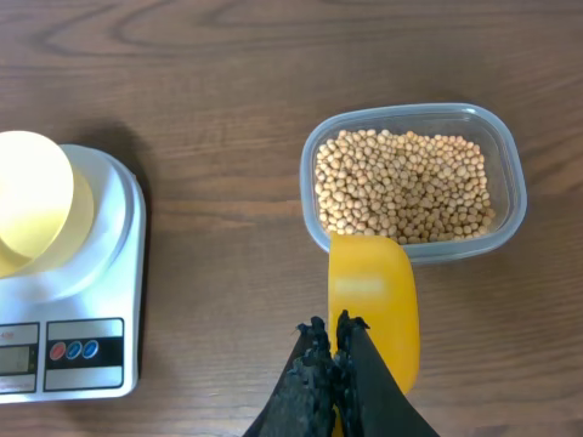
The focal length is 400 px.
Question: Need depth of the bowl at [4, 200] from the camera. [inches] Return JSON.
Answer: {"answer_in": 13.8}

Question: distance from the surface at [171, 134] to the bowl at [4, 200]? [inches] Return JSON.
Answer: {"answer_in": 6.0}

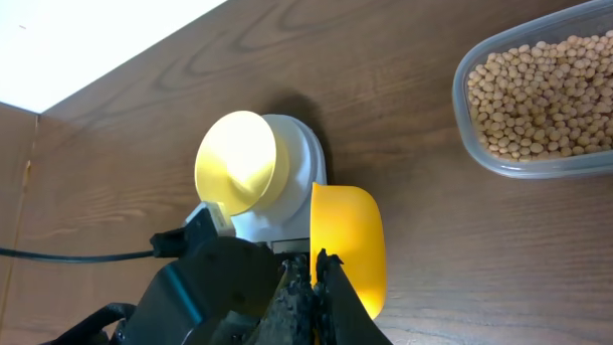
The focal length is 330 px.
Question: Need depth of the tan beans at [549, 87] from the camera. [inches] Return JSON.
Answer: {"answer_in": 9.9}

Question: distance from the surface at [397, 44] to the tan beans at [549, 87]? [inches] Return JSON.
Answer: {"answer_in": 6.9}

